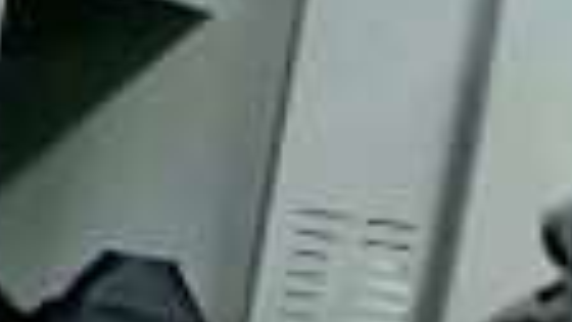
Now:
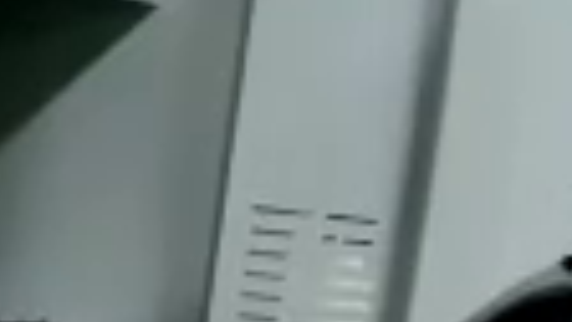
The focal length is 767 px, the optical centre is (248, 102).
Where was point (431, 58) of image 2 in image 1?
[472, 72]
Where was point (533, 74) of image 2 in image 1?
[568, 89]
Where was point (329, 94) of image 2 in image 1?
[373, 103]
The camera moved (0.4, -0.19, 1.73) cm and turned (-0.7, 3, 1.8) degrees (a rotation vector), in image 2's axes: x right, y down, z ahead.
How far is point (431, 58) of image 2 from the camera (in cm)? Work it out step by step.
In image 1: (472, 72)
Lens distortion: small
Without the rotation = (472, 72) rotated by (0.7, -3, -1.8) degrees = (428, 57)
Parallax in x = 428 - 431 = -3 px, too small to triangulate
Depth by eye ≈ 37.4 cm
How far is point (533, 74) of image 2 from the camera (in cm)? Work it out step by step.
In image 1: (568, 89)
Lens distortion: too large to triangulate
Depth by eye ≈ 38.2 cm
